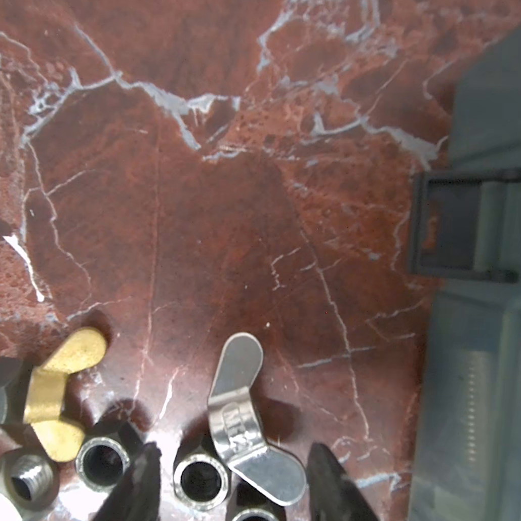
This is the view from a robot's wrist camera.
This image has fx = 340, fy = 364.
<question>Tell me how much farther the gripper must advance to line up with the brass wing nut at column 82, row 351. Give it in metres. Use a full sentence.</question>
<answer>Measured along the approach axis, the fingertips are short of the brass wing nut at column 82, row 351 by 0.036 meters.</answer>
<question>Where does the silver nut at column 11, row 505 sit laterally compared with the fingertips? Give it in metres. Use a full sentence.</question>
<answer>The left-right offset of the silver nut at column 11, row 505 with respect to the end effector is 0.075 meters left.</answer>
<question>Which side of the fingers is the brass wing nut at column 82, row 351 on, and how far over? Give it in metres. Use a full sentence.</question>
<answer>Taken left-right from the claw, the brass wing nut at column 82, row 351 is located 0.056 meters left.</answer>
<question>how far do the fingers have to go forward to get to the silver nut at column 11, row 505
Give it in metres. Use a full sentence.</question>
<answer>The approach-axis offset between the TCP and the silver nut at column 11, row 505 is 0.006 meters.</answer>
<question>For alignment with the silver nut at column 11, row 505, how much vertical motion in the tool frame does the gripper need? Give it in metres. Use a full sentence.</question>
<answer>In the gripper's frame, the silver nut at column 11, row 505 sits relative to its pointing line, up or down, at 0.032 meters down.</answer>
